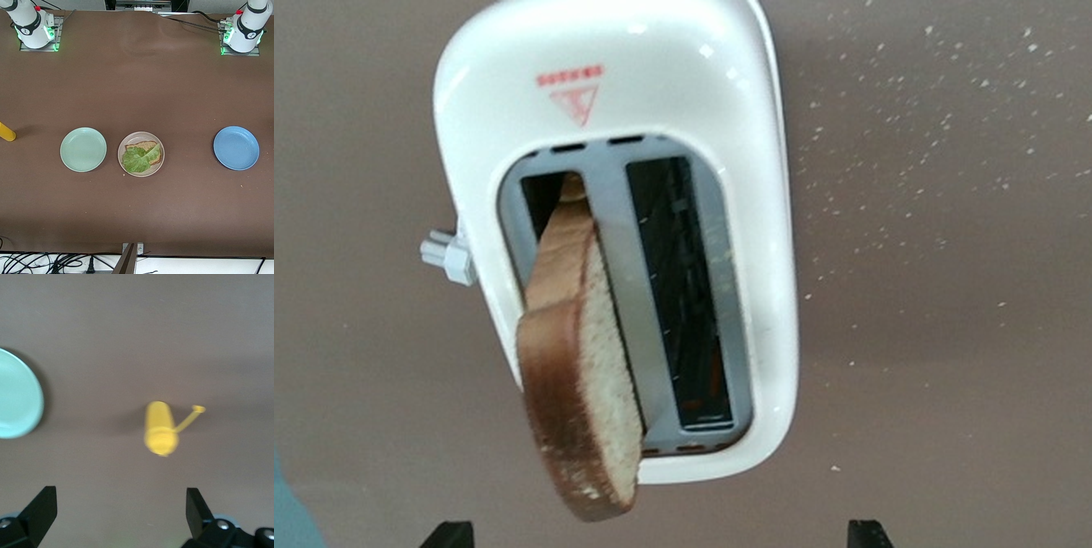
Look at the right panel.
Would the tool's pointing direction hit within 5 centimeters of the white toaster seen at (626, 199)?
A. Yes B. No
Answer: B
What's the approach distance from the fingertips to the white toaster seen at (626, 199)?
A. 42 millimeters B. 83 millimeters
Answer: B
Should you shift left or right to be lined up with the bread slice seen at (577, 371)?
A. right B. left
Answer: B
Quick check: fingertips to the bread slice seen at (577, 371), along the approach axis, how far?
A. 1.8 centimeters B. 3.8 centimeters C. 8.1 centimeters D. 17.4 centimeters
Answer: B
